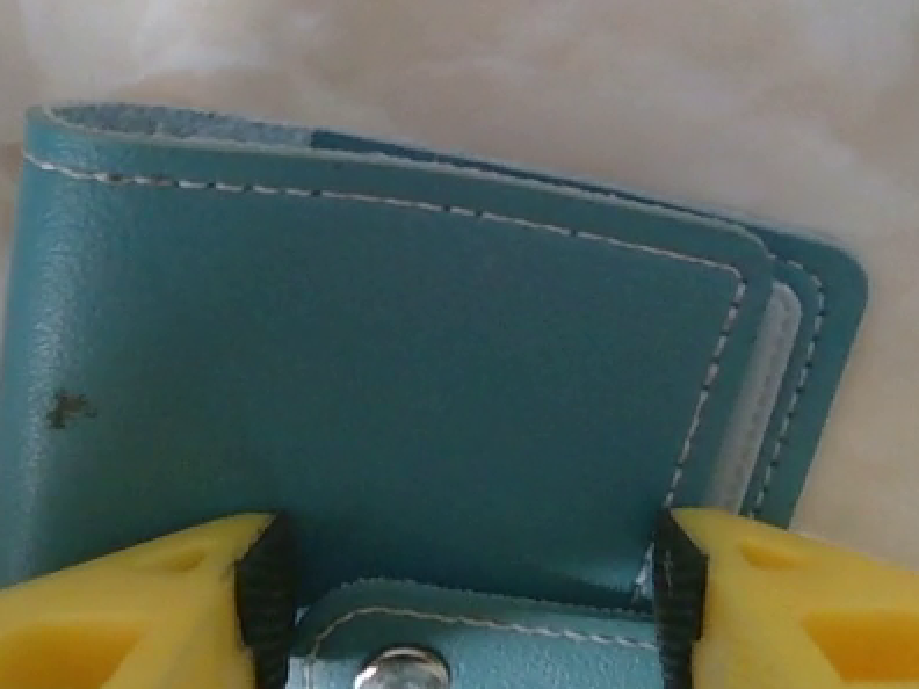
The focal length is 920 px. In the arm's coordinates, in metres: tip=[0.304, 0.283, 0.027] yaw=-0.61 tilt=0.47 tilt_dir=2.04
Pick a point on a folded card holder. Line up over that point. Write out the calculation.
Folded card holder: pixel (379, 365)
Spot straight below the gripper: (475, 554)
Gap right in the picture ≈ -0.007 m
Gap up in the picture ≈ 0.023 m
Picture right, in the arm's axes = (cos(yaw), sin(yaw)) = (cos(-0.61), sin(-0.61)) = (0.820, -0.573)
Picture up, in the arm's axes = (-sin(yaw), cos(yaw)) = (0.573, 0.820)
Move = gap right · picture right + gap up · picture up = -0.007 · (0.820, -0.573) + 0.023 · (0.573, 0.820) = (0.007, 0.023) m
Target = tip + move = (0.304, 0.283) + (0.007, 0.023) = (0.311, 0.306) m
Length of the move = √(0.007² + 0.023²) = 0.024 m
Lined up before the move (within 0.02 m)? 0.024 ≥ 0.02, so no
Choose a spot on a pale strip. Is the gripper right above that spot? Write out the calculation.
Pale strip: pixel (776, 365)
Spot straight below the gripper: (475, 554)
Gap right in the picture ≈ 0.026 m
Gap up in the picture ≈ 0.021 m
Picture right, in the arm's axes = (cos(yaw), sin(yaw)) = (cos(-0.61), sin(-0.61)) = (0.820, -0.573)
Picture up, in the arm's axes = (-sin(yaw), cos(yaw)) = (0.573, 0.820)
Move = gap right · picture right + gap up · picture up = 0.026 · (0.820, -0.573) + 0.021 · (0.573, 0.820) = (0.033, 0.002) m
Target = tip + move = (0.304, 0.283) + (0.033, 0.002) = (0.337, 0.285) m
Length of the move = √(0.033² + 0.002²) = 0.033 m
Lined up (within 0.02 m)? 0.033 ≥ 0.02, so no
